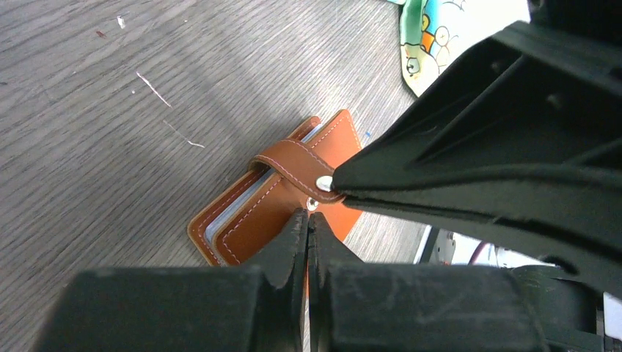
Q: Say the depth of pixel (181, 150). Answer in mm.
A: Roughly 131 millimetres.
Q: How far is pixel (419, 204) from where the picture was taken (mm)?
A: Roughly 106 millimetres.
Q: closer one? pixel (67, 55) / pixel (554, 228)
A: Pixel (554, 228).
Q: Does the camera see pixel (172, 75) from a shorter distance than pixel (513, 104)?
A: No.
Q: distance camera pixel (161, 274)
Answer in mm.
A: Roughly 34 millimetres.
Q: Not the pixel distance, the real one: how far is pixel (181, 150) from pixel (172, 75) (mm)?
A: Roughly 31 millimetres.
